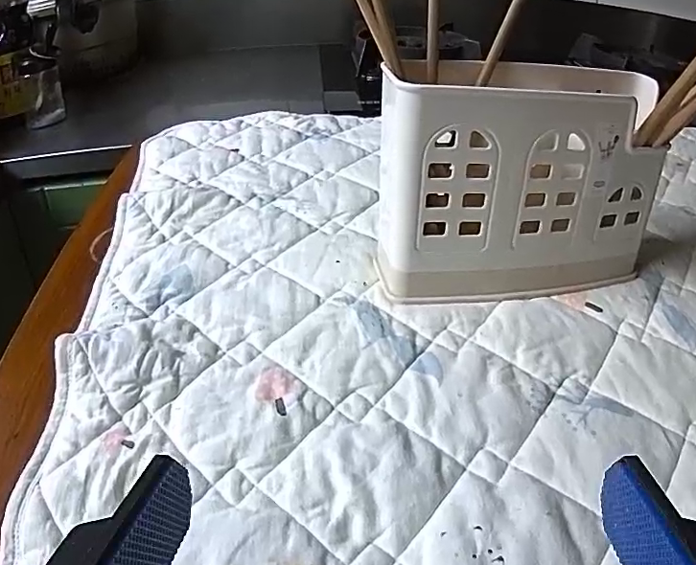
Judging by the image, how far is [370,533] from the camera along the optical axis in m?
0.246

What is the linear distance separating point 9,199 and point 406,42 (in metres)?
0.671

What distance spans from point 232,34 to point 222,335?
92.1 cm

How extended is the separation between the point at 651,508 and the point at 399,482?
191 millimetres

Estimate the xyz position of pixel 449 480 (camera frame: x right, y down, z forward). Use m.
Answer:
(0.047, 0.094, 0.268)

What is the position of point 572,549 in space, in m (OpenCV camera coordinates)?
(0.099, 0.119, 0.231)

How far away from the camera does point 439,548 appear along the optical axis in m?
0.237

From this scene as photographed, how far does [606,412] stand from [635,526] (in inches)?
8.88

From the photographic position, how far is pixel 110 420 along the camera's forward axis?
0.302m

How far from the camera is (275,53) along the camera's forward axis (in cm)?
107.5

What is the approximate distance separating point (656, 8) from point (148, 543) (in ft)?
4.708

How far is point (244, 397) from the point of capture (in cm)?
31.6

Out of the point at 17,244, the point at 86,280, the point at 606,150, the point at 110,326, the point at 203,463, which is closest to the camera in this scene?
the point at 203,463

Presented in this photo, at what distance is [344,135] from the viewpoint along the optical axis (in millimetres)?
635

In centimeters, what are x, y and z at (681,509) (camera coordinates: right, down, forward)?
(16.2, 11.1, 24.1)

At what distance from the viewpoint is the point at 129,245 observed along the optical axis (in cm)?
45.4

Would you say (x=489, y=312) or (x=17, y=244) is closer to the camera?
(x=489, y=312)

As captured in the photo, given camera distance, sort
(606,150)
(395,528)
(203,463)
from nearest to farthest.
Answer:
1. (395,528)
2. (203,463)
3. (606,150)

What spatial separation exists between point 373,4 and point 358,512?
0.268 metres

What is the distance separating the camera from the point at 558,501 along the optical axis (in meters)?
0.254

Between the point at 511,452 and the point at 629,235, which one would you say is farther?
the point at 629,235

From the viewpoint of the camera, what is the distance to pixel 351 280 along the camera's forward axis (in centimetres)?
40.7

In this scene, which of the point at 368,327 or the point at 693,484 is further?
the point at 368,327
